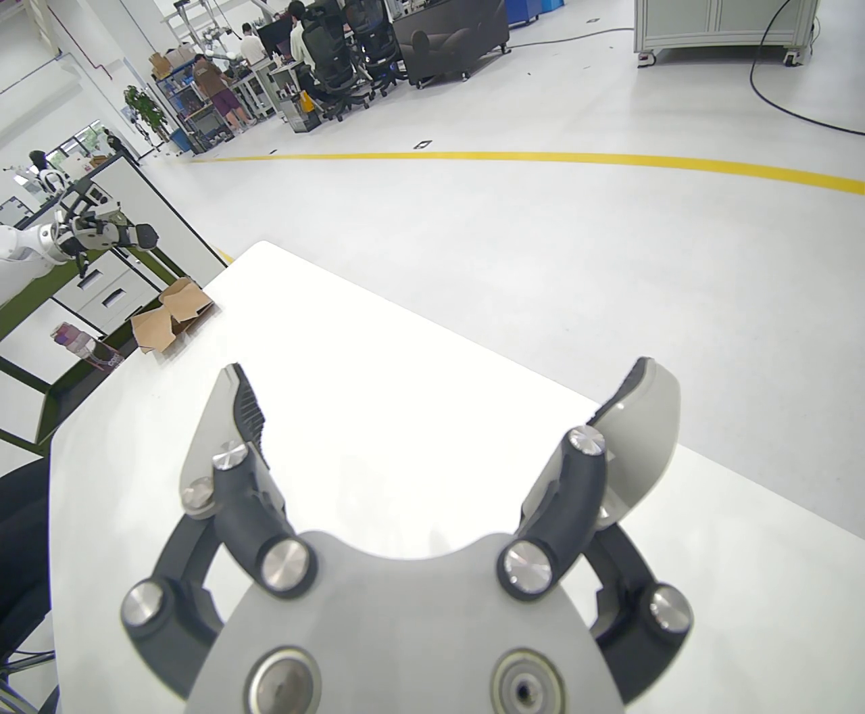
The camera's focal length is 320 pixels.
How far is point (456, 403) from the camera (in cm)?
31.7
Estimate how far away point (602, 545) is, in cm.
7.0
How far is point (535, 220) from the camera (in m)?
1.39
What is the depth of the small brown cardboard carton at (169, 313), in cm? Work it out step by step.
Actual size ≈ 14.8 cm
Edges: (138, 343), (199, 287)
Size in the image = √((199 − 138)² + (343 − 287)²) = 83 px
Distance = focal length × actual size / size in the image = 320 × 14.8 / 83 = 57.1 cm
